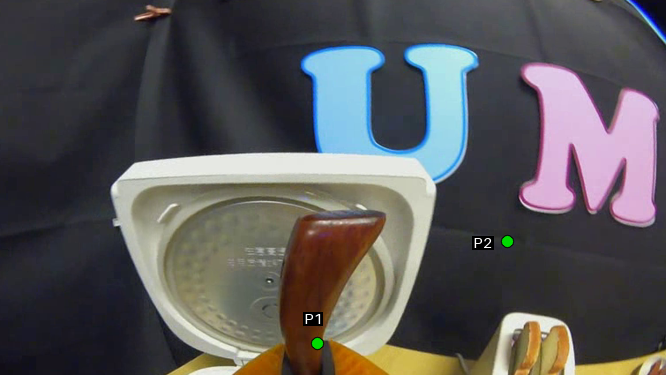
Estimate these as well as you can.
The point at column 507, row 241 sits 43 cm from the camera.
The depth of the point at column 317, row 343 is 10 cm.
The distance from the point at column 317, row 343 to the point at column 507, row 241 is 47 cm.
